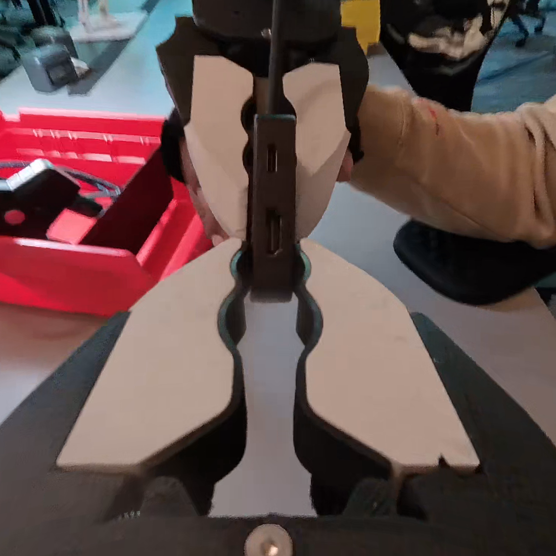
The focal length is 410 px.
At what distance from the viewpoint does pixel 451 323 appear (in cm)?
36.9

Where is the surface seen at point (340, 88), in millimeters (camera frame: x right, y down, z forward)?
(27, -84, 179)

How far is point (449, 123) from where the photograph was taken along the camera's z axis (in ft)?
1.11

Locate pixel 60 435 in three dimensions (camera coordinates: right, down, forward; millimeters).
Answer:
(-36, 26, 67)

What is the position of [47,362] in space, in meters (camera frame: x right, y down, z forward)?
(-0.202, 0.073, 0.352)

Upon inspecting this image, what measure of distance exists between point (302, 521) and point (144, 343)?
0.159ft

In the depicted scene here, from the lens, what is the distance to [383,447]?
67 mm

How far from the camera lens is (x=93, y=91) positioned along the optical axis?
28.86 inches

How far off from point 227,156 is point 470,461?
0.417ft

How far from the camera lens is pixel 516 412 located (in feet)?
0.24

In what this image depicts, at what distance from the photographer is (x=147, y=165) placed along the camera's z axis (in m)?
0.43

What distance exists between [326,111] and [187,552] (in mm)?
163

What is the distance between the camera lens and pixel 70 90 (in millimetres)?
736

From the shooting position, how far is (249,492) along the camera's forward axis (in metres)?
0.28

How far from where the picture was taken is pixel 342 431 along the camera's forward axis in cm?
6.9
